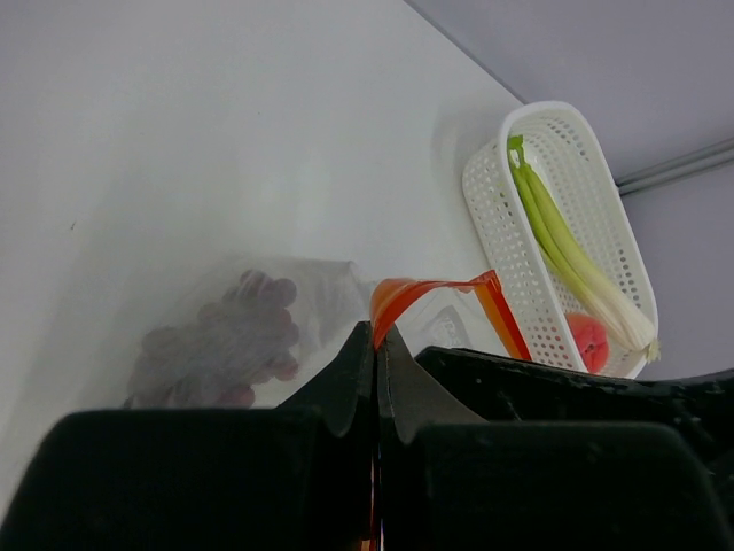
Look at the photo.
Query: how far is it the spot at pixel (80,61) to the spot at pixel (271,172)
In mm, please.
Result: 160 mm
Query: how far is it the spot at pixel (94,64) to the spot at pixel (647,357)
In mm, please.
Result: 668 mm
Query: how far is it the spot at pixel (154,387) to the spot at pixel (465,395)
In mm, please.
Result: 249 mm
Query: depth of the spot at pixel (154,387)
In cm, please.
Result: 31.6 cm
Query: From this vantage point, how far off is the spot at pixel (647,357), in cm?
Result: 57.4 cm
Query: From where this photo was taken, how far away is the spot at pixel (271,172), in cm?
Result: 40.4 cm
